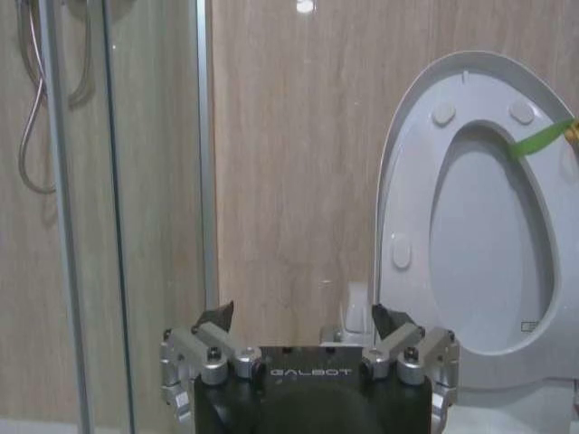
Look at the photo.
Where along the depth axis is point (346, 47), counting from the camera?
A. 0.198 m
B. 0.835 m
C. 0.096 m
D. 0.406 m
B
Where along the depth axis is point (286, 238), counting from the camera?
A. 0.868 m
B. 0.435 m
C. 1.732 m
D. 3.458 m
A
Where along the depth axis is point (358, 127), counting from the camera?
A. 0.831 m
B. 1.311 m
A
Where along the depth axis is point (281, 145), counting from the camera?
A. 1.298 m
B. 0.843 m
B
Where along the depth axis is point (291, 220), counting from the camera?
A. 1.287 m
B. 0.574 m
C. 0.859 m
C
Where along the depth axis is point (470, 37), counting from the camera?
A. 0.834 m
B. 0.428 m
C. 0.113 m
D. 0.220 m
A
